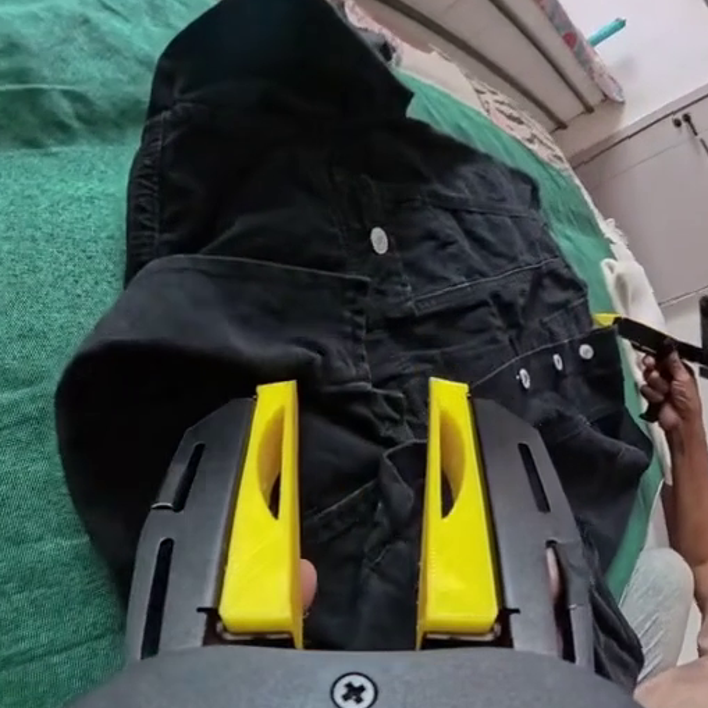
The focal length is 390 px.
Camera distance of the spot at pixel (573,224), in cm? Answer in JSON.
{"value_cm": 89}
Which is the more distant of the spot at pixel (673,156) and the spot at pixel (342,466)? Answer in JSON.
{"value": "spot at pixel (673,156)"}
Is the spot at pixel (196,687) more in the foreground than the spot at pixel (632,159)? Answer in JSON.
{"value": true}
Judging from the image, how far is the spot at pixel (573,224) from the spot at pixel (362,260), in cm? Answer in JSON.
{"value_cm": 84}
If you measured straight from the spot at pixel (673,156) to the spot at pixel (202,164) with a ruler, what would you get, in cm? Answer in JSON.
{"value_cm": 307}
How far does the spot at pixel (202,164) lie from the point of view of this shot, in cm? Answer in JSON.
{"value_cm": 22}
